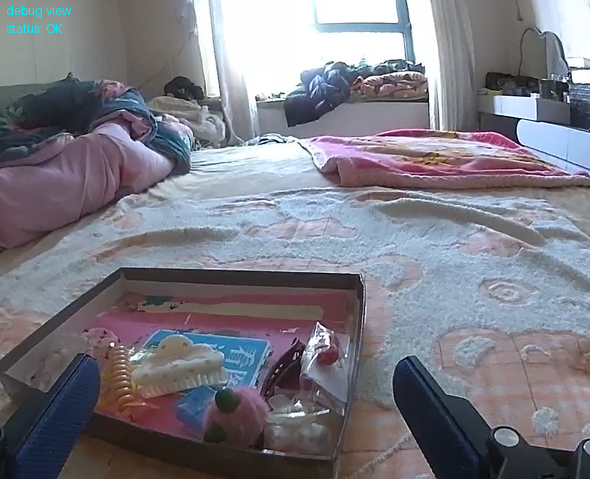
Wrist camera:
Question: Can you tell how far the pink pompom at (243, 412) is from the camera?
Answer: approx. 7 inches

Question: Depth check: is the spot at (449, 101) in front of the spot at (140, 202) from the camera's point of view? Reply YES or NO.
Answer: NO

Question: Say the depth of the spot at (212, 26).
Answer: approx. 91 inches

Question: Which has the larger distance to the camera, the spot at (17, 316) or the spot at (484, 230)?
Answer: the spot at (484, 230)

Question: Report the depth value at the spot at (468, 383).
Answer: approx. 10 inches

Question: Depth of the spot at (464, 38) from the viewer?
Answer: approx. 92 inches

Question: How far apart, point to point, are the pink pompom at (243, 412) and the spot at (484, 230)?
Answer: approx. 19 inches

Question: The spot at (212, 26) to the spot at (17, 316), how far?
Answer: approx. 101 inches

